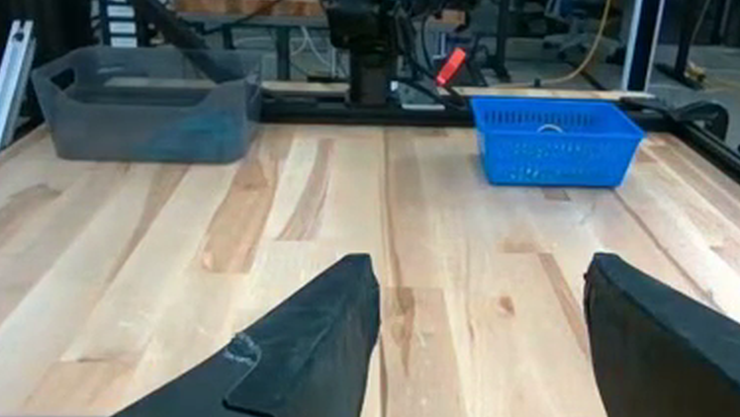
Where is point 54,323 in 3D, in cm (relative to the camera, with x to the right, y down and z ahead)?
(-18.3, 6.7, 39.8)

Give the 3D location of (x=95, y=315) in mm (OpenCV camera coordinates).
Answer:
(-163, 64, 407)

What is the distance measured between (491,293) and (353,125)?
370 mm

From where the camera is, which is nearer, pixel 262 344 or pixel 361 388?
pixel 262 344

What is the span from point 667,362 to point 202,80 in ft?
2.337

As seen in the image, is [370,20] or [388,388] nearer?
[388,388]

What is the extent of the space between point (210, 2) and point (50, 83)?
113.3 centimetres

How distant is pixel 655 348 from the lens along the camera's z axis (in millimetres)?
79

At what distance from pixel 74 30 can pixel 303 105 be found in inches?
10.32

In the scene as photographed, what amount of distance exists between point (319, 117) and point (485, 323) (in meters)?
0.412

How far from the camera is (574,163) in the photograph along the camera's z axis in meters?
0.574

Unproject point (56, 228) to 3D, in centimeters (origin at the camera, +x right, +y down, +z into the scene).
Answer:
(-23.4, 1.4, 50.8)

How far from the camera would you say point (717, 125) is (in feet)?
2.411

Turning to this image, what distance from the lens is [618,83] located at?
3.722 meters

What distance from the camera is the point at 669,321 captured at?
77 mm

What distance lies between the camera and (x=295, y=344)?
74mm

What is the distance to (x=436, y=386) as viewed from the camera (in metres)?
0.347

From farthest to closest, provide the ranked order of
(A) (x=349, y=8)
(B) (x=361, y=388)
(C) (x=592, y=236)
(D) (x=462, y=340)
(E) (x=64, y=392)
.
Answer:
(A) (x=349, y=8) → (C) (x=592, y=236) → (D) (x=462, y=340) → (E) (x=64, y=392) → (B) (x=361, y=388)

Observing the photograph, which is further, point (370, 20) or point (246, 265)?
point (370, 20)

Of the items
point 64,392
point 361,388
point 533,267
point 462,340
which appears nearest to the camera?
point 361,388

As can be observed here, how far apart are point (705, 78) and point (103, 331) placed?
15.303 feet

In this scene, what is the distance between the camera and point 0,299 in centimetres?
42.2

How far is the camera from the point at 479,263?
46.6 centimetres
